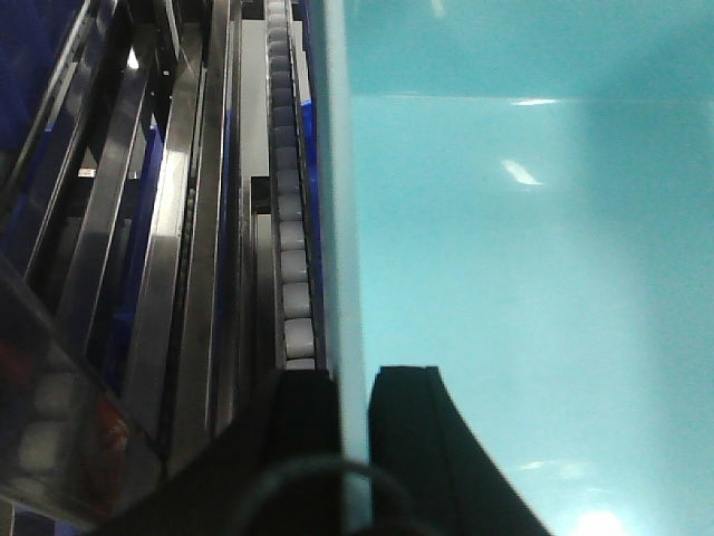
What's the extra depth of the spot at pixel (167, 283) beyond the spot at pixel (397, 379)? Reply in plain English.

That's about 0.350 m.

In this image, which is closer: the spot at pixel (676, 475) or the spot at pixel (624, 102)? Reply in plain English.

The spot at pixel (676, 475) is nearer.

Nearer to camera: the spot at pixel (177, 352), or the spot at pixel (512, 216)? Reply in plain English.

The spot at pixel (512, 216) sits closer.

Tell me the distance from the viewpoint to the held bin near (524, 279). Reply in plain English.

0.207 m from the camera.

